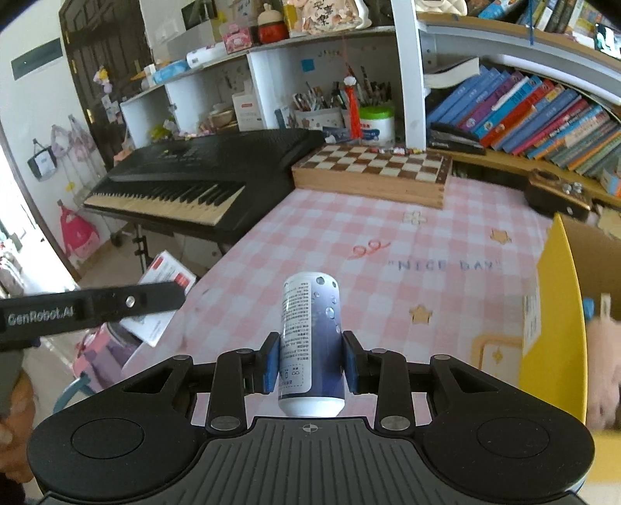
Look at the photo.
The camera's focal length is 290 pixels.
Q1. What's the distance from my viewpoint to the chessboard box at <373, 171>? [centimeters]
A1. 46.2 cm

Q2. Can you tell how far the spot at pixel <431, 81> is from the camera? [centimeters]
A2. 44.1 cm

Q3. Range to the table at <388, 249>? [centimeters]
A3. 38.2 cm

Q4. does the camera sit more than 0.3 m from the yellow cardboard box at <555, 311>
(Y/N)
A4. N

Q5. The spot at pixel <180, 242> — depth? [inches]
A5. 55.1 in

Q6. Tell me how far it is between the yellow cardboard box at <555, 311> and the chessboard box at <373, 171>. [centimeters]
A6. 36.5 cm

